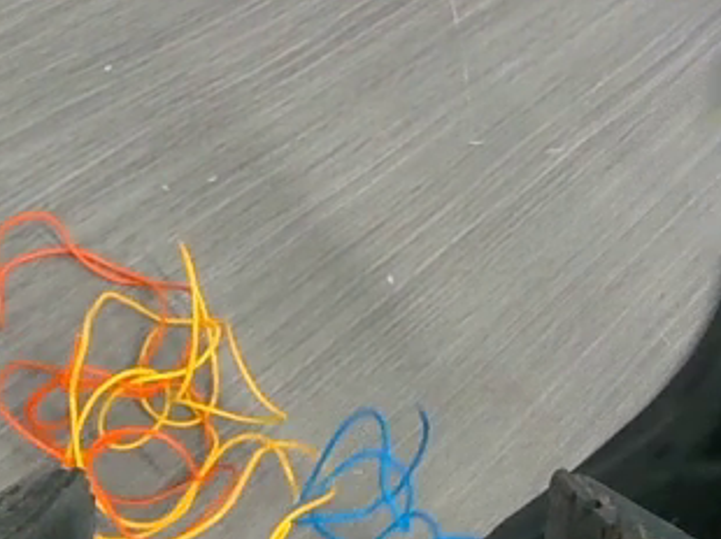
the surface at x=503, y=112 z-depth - 0.485m.
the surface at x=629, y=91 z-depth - 0.532m.
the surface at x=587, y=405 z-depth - 0.444m.
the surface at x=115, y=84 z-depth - 0.396m.
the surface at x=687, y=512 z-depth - 0.215m.
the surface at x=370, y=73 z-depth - 0.457m.
